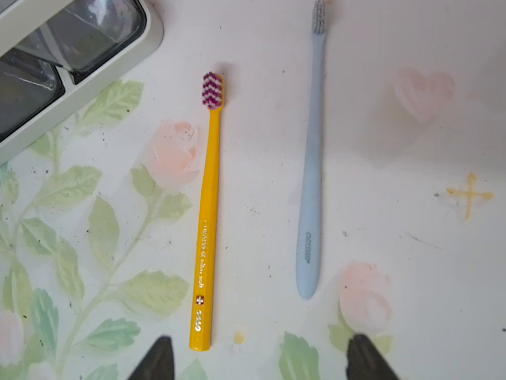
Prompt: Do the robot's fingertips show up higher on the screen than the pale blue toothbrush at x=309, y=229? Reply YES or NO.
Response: NO

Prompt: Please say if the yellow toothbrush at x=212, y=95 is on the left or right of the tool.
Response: left

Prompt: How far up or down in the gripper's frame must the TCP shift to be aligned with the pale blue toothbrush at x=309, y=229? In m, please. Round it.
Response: down by 0.06 meters

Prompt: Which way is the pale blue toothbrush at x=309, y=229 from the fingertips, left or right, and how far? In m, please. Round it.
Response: right by 0.03 meters

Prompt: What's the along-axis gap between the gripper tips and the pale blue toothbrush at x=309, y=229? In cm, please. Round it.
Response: 12 centimeters

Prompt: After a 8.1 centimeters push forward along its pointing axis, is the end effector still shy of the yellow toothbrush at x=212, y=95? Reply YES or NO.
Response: YES

